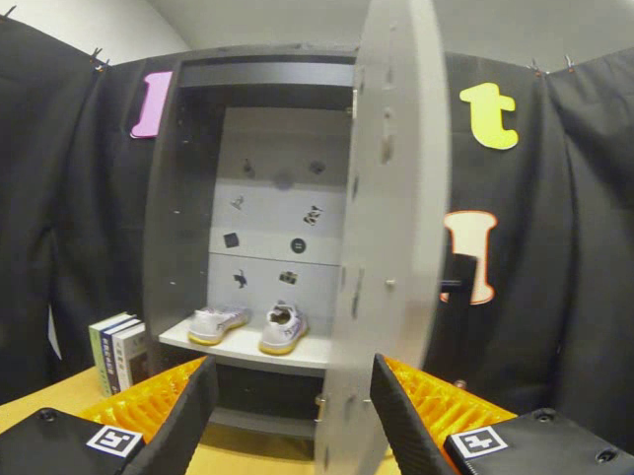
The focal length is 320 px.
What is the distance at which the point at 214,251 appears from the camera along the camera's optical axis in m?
0.792

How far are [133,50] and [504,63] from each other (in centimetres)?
216.1

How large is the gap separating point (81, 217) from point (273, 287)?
0.792 meters

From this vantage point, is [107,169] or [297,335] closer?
[297,335]

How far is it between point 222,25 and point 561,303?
2.963 m

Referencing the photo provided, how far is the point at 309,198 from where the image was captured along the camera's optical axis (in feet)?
2.570

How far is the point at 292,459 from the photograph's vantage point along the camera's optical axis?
0.530 meters

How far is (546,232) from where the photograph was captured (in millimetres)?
825

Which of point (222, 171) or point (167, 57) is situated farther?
point (167, 57)

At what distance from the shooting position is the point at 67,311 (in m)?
0.920

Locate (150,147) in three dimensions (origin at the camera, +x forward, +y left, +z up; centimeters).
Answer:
(98.4, 58.0, 36.3)

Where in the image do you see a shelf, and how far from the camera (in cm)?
[246,352], 51.6 cm

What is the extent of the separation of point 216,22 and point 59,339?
269.6 cm

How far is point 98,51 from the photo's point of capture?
1.032 meters

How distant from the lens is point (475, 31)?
1.595 m

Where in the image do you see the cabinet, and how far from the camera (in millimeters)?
(176, 192), 593 millimeters

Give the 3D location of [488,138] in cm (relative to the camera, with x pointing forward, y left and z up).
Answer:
(89.1, -55.5, 36.2)

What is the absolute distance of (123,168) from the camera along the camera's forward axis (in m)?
0.978

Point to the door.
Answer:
(388, 261)

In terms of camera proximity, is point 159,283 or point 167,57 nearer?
point 159,283
